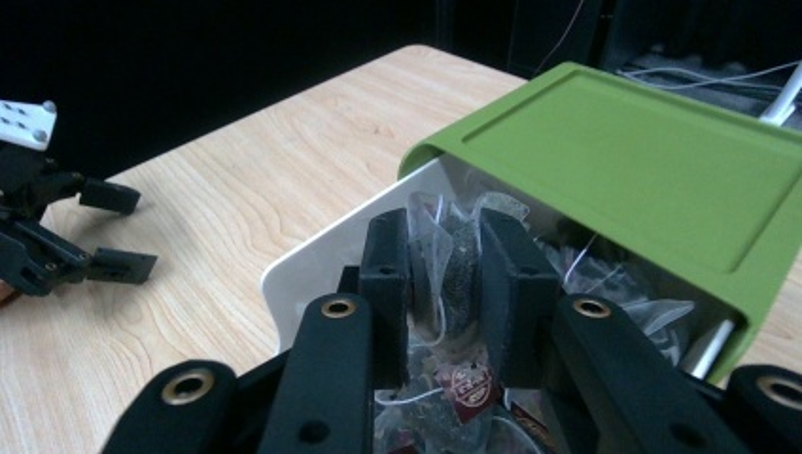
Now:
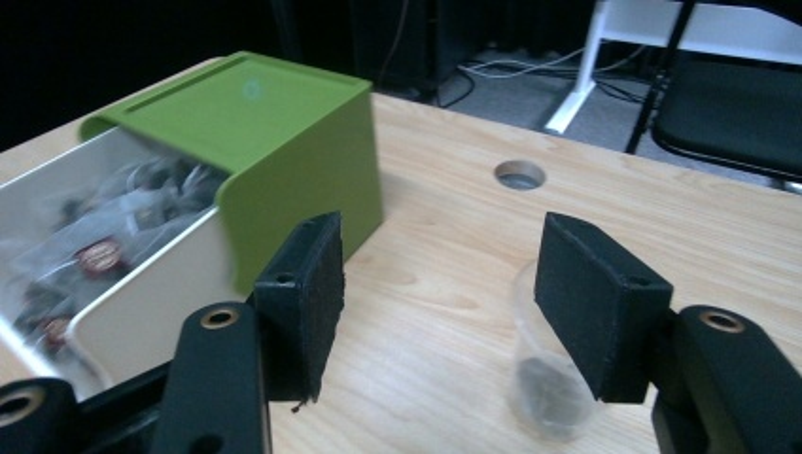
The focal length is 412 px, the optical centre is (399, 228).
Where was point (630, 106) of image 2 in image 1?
out of view
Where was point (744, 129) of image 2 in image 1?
out of view
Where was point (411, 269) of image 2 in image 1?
hidden
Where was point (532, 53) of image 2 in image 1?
[708, 63]
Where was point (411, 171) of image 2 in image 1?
hidden
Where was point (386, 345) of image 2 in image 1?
out of view
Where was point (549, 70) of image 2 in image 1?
[729, 86]
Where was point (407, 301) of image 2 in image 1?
out of view
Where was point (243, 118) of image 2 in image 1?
[649, 181]
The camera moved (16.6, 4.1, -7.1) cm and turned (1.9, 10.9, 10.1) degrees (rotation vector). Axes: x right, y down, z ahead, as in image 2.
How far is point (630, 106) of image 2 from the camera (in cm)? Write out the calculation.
Same point in image 1: out of view, so can't triangulate
Depth by eye ≈ 165.6 cm
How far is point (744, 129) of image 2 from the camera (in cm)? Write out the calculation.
Same point in image 1: out of view, so can't triangulate
Depth by eye ≈ 74.6 cm
